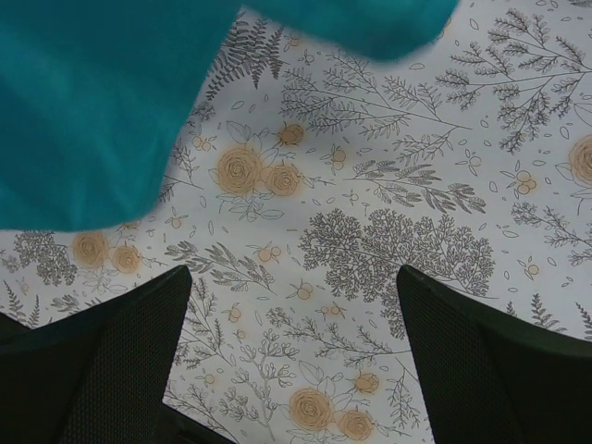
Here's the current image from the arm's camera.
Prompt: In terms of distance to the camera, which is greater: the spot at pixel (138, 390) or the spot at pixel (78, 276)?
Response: The spot at pixel (78, 276) is further away.

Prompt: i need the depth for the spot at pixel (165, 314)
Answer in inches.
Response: It's about 4.7 inches away.

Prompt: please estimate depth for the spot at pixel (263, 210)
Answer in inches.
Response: 12.5 inches.

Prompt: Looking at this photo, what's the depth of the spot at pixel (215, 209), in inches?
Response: Its depth is about 12.9 inches.

